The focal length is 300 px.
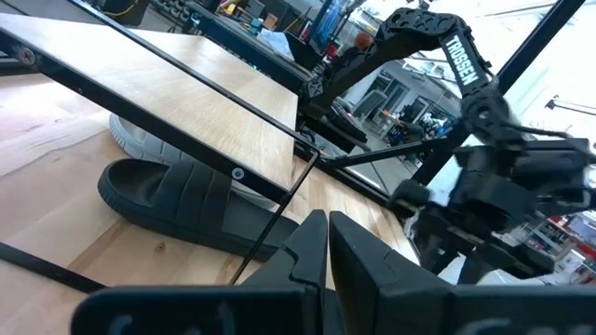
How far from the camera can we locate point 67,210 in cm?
22.5

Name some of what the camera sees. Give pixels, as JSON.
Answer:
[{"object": "tucked charcoal slide", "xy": [178, 201]}]

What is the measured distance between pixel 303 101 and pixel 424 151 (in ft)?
1.010

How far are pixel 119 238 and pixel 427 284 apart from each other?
0.794 ft

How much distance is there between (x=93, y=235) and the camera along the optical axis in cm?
22.2

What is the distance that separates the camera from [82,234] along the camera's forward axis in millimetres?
218

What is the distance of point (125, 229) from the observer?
24.1 cm

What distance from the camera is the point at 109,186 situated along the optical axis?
0.821 feet

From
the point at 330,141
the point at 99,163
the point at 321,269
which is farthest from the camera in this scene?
the point at 330,141

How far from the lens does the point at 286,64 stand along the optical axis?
1214 mm

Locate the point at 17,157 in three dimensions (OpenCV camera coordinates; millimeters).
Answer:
(-225, -10, 236)

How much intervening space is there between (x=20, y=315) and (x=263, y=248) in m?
0.181

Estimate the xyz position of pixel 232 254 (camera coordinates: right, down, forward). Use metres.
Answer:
(-0.065, 0.080, 0.283)

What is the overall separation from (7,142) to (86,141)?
5.6 cm

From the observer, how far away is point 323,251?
73 mm

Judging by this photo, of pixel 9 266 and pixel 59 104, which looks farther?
pixel 59 104

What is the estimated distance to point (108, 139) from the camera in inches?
12.16
